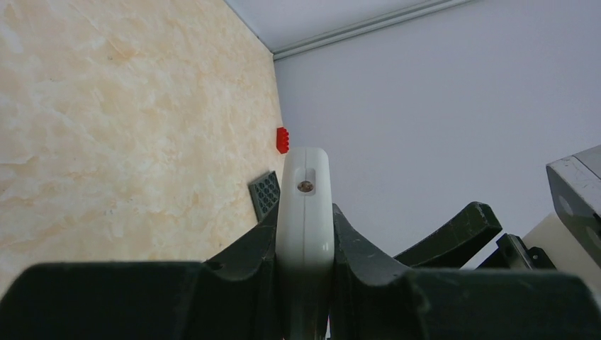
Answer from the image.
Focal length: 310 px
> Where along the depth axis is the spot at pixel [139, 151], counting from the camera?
35.9 cm
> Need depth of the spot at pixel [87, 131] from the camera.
30.0 cm
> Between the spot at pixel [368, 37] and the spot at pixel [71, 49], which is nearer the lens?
the spot at pixel [71, 49]
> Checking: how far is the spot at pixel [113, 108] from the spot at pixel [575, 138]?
94.3 cm
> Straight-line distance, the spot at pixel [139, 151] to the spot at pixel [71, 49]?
12.0 cm
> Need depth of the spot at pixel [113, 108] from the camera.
33.3 cm
